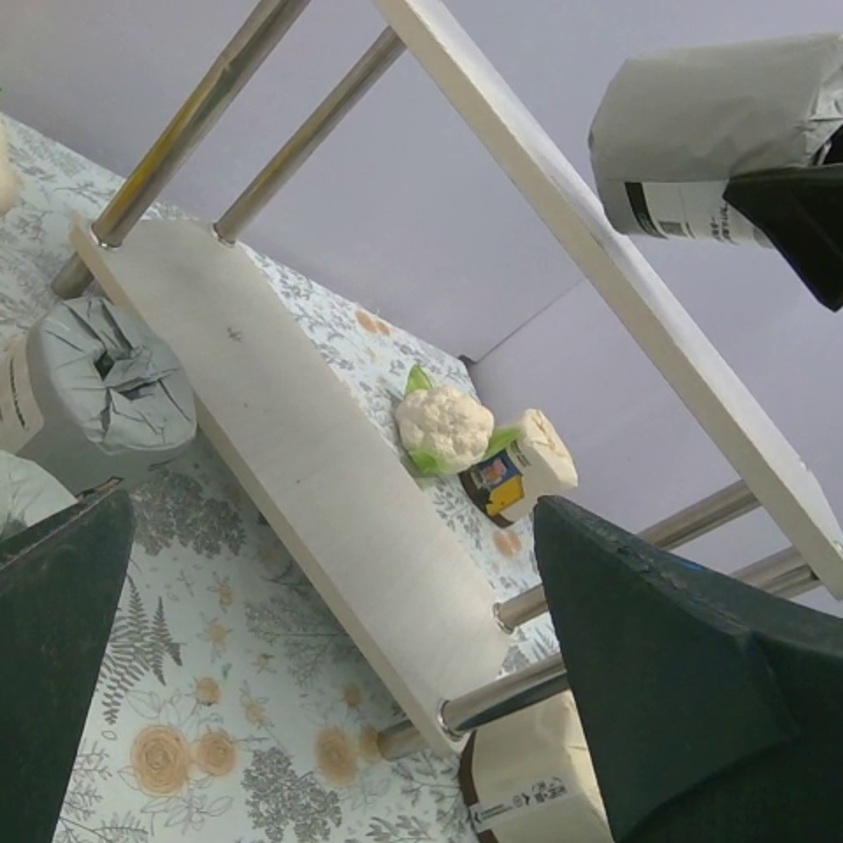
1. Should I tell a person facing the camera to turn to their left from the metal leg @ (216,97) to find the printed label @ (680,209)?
Yes
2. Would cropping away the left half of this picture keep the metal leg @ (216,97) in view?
No
